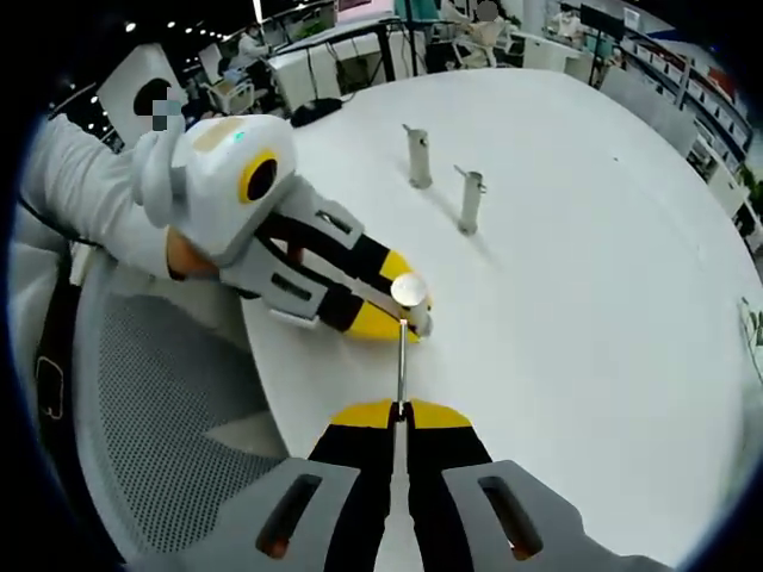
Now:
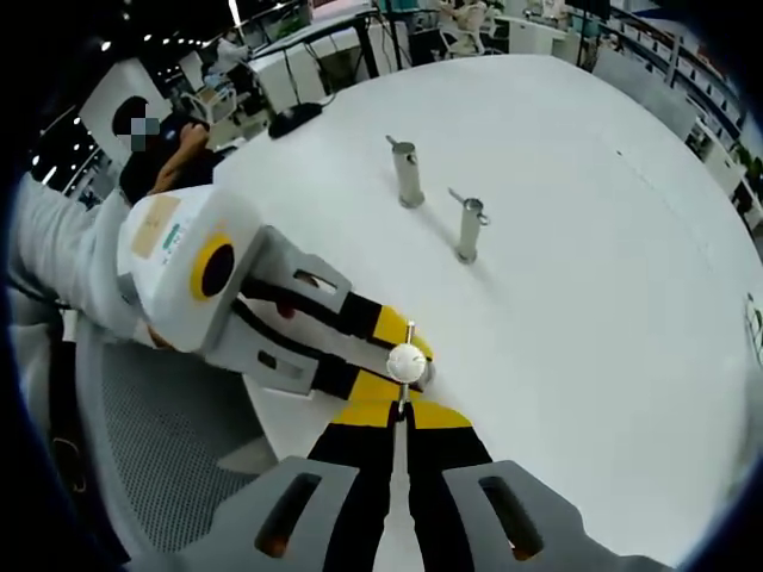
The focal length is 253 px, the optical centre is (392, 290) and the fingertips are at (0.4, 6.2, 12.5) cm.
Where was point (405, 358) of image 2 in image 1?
[410, 285]
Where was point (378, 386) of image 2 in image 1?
[379, 320]
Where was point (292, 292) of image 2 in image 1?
[312, 228]
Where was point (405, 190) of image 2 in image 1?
[416, 171]
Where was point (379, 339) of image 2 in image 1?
[385, 277]
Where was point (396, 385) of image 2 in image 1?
[396, 323]
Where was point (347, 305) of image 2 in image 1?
[359, 244]
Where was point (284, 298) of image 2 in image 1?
[307, 232]
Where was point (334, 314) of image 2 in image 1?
[346, 249]
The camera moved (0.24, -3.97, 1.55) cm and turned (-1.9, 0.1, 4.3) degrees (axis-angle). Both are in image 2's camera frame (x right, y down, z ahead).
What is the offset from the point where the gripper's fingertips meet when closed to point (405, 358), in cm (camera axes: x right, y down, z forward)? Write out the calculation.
In image 1: (410, 285)
Lens distortion: small
Without the rotation = (410, 285) rotated by (1.9, -0.1, -4.3) degrees = (409, 275)
Parallax in y = 275 - 358 = -83 px
Pixels from centre = 275 - 290 = -15 px
Depth = (focal length * move down - pixels from centre * move ahead) / parallax = (253 * (-3.97) - (-15) * 1.55) / (-83) = (-1004.41 - (-23.25)) / (-83) = -981.16 / (-83) = 11.8 cm
Right of the camera = (x - centre x) * depth / focal length = (405 - 392) * 11.8 / 253 = 0.6 cm
Down from the camera = (y - centre y) * depth / focal length = (358 - 290) * 11.8 / 253 = 3.2 cm
Offset = (right, down, depth) - fingertips = (0.6, 3.2, 11.8) - (0.4, 6.2, 12.5) = (0.2, -3.0, -0.7) cm
Between the fingers? no
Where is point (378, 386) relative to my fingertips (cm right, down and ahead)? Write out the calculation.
In image 1: (379, 320)
Lens distortion: small
Without the rotation = (379, 320) rotated by (1.9, -0.1, -4.3) degrees = (381, 312)
Parallax in y = 312 - 386 = -74 px
Pixels from centre = 312 - 290 = 22 px
Depth = (focal length * move down - pixels from centre * move ahead) / parallax = (253 * (-3.97) - 22 * 1.55) / (-74) = (-1004.41 - 34.1) / (-74) = -1038.51 / (-74) = 14.0 cm
Right of the camera ~ -0.8 cm
Down from the camera ~ 5.6 cm
Offset = (right, down, depth) - fingertips = (-0.8, 5.6, 14.0) - (0.4, 6.2, 12.5) = (-1.2, -0.6, 1.5) cm
Between the fingers? maybe
